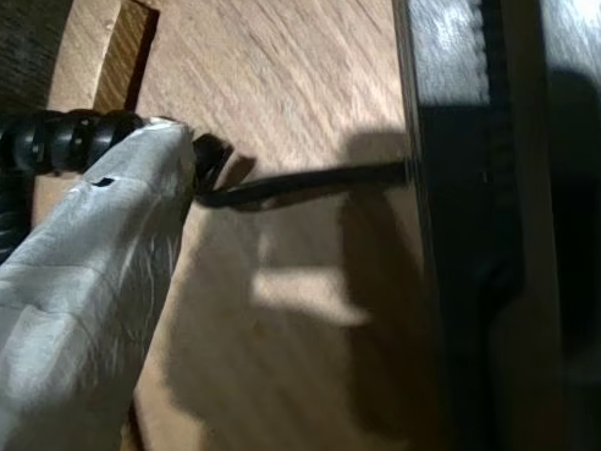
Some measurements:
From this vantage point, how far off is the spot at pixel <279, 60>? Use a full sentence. The depth of the spot at pixel <279, 60> is 201 mm.
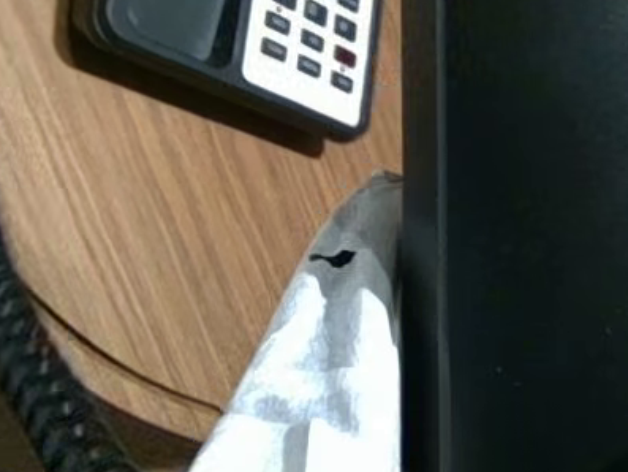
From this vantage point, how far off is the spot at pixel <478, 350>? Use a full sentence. The depth of the spot at pixel <478, 350> is 111 mm.
